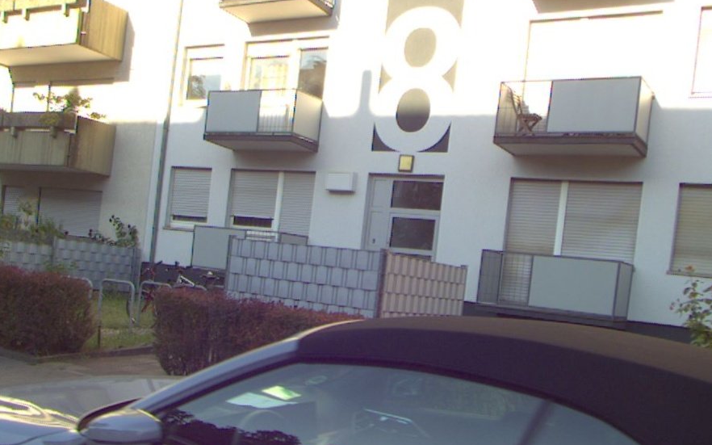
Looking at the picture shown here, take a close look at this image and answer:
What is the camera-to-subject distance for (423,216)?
15.6m

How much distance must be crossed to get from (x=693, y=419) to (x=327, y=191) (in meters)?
14.9

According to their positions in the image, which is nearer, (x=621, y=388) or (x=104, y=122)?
(x=621, y=388)

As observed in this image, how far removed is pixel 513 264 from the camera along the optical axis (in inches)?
573

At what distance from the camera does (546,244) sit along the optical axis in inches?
563

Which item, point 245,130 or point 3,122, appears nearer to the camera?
point 245,130

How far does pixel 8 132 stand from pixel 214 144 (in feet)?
26.6

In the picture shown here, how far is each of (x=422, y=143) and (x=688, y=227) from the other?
16.5ft

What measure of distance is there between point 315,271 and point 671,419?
723cm

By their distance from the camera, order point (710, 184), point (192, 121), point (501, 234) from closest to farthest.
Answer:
point (710, 184) → point (501, 234) → point (192, 121)

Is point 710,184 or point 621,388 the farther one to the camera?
point 710,184

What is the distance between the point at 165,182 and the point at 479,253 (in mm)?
8103

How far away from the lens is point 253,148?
17.2 m

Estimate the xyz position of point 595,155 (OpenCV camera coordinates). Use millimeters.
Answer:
(4040, -1063, 13844)

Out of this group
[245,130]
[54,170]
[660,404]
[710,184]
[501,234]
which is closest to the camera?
[660,404]

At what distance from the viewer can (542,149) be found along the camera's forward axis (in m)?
13.7

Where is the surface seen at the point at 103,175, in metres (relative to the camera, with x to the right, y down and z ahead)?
(-6.24, -1.10, 19.60)

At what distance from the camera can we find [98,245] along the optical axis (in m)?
17.9

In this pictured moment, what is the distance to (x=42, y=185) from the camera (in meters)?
21.1

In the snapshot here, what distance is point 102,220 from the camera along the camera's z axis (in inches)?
781

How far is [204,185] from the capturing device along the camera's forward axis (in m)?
18.5

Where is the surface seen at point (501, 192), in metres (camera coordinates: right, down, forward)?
(2.62, -0.49, 14.69)

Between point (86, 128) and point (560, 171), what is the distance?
11.2 meters
